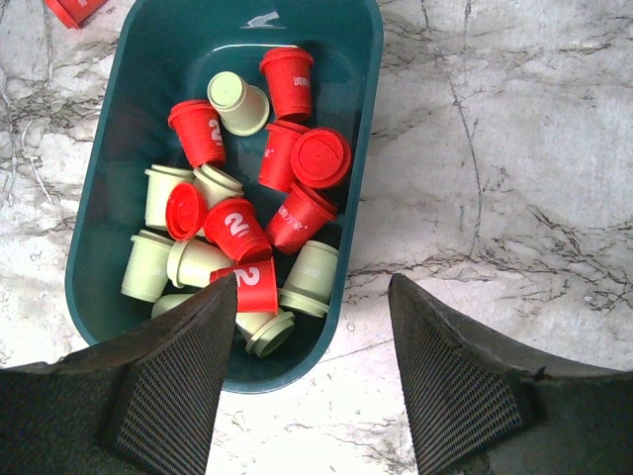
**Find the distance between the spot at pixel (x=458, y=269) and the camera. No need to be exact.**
Looks like 25 centimeters.

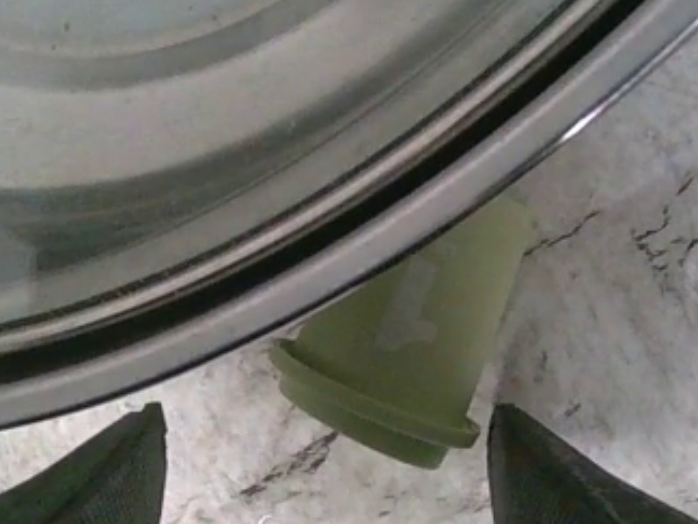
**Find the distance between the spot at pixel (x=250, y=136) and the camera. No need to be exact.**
Looks like 15 centimeters.

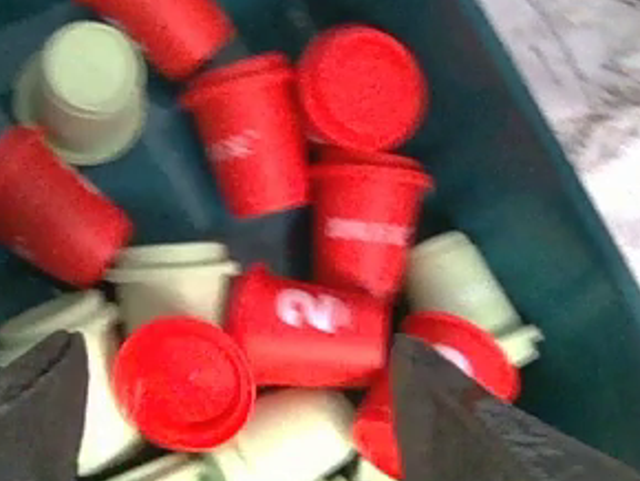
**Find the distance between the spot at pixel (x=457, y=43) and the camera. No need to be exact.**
Looks like 24 centimeters.

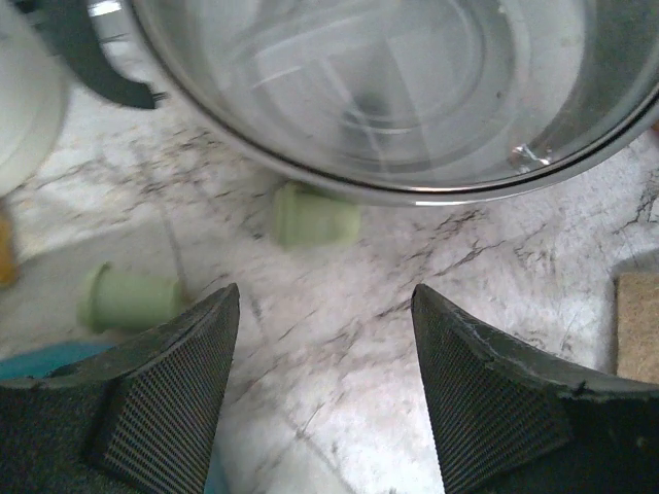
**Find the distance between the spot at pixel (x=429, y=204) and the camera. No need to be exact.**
Looks like 15 centimeters.

